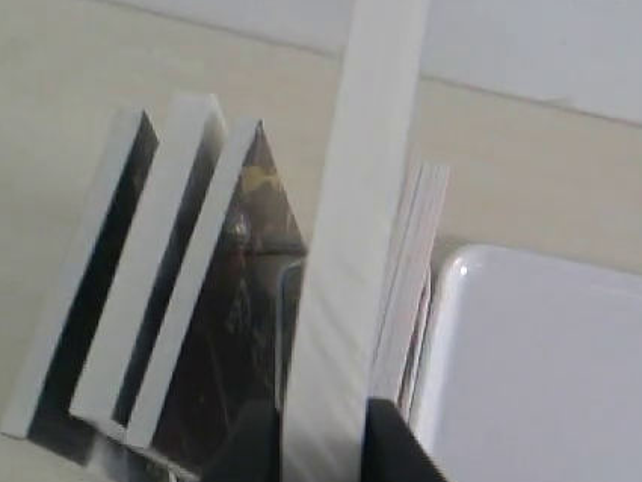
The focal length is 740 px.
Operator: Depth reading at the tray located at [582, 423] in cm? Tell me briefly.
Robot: Looks like 47.4 centimeters.
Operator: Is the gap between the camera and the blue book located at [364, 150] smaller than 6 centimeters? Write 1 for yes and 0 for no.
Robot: 0
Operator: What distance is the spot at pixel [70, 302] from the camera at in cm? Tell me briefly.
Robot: 31.0 centimeters or so.
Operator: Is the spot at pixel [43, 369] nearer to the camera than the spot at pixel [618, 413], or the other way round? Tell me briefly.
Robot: The spot at pixel [43, 369] is closer to the camera.
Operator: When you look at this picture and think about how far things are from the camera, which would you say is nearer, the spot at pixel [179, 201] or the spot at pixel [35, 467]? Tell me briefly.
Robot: The spot at pixel [179, 201] is closer to the camera.
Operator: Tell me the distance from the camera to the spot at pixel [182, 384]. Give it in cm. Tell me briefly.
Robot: Somewhere near 29.6 centimeters.
